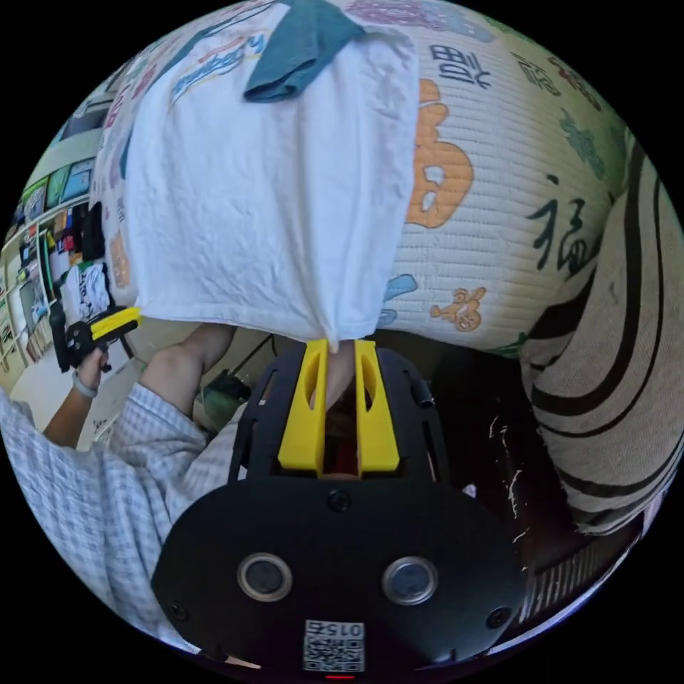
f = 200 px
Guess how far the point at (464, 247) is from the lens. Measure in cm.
14.1 cm.

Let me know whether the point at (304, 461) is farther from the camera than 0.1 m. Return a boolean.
false

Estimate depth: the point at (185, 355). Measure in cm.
Somewhere near 40.8 cm.

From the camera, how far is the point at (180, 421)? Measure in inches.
Looks like 12.2 in.

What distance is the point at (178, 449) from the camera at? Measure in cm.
Approximately 26.9 cm.

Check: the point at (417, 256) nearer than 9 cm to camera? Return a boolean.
false

